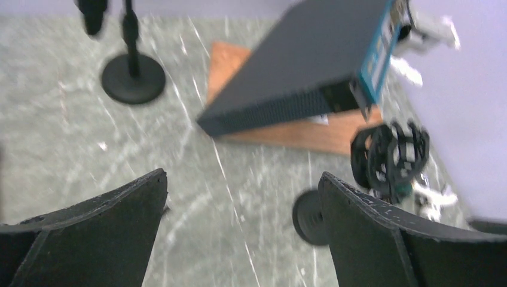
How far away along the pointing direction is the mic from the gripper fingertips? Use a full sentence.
The approach-axis offset between the TCP and the mic is 7.9 in.

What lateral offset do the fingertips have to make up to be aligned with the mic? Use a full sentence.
I need to move sideways to line up with the mic, and the move is 6.8 in to the left.

